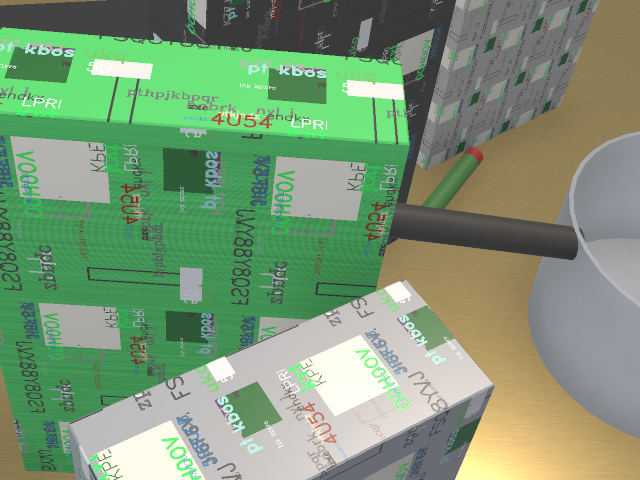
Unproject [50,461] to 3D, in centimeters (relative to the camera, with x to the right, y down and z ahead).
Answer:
(-16.3, 13.4, 58.5)

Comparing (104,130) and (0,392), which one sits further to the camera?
(0,392)

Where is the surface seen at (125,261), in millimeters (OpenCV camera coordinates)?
(-91, 10, 450)

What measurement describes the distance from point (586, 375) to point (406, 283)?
26.5 cm

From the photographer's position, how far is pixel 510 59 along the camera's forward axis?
0.783 meters

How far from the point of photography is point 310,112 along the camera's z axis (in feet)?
1.326

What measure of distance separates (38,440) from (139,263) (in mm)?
177

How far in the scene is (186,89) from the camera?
406 millimetres

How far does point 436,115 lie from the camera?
0.774 metres

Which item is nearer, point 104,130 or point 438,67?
point 104,130

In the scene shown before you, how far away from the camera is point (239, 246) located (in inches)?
17.45

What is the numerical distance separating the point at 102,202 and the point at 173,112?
0.057 m

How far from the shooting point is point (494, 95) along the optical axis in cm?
80.6

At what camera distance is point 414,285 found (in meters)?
0.729

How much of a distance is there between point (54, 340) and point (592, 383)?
1.174 feet

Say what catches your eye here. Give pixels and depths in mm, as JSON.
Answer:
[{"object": "marker", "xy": [454, 179], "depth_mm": 790}]

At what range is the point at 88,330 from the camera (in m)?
0.489

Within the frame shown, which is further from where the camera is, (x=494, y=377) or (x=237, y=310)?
(x=494, y=377)
